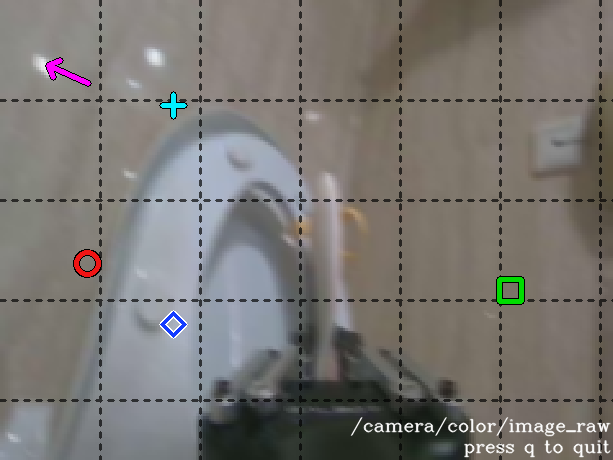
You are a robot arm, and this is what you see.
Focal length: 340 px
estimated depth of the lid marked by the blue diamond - 35.1 centimetres
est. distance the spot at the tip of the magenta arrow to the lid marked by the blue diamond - 47.1 centimetres
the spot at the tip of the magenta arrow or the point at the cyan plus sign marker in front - the spot at the tip of the magenta arrow
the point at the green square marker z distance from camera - 68.4 centimetres
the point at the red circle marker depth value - 58.9 centimetres
